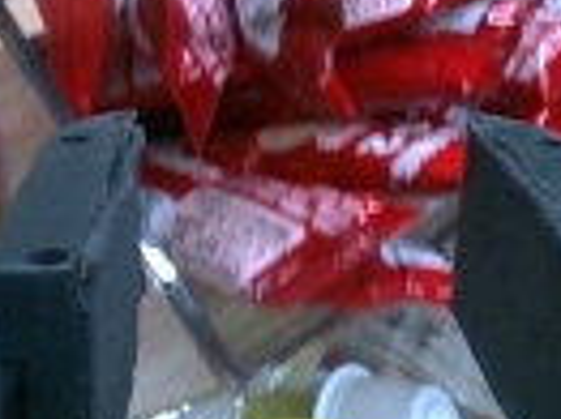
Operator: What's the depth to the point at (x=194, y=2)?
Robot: 127 millimeters
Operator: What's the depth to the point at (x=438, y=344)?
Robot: 300 millimeters
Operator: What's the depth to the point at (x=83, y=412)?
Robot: 75 millimeters
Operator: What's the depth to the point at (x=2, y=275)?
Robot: 71 millimeters
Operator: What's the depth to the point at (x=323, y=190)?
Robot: 137 millimeters
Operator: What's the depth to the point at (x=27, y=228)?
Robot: 77 millimeters
